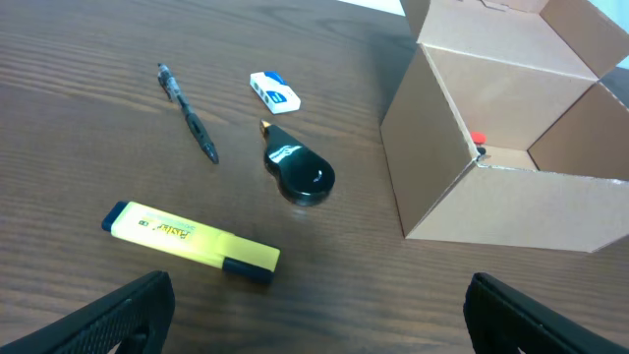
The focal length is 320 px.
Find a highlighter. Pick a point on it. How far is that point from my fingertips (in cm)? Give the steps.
Where the fingertips would meet: at (314, 290), depth ≈ 9.5 cm
Highlighter: at (187, 238), depth ≈ 20.7 cm
Ahead = object depth - fingertip depth = 20.7 - 9.5 = 11.2 cm
Right of the fingertips ≈ -8.4 cm
Down from the fingertips ≈ 0.6 cm
Straight-line distance = √(ahead² + right² + down²) = √(11.2² + (-8.4)² + 0.6²) = 14.0 cm
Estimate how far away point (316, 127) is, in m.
0.33
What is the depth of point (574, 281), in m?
0.27
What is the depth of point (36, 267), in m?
0.19
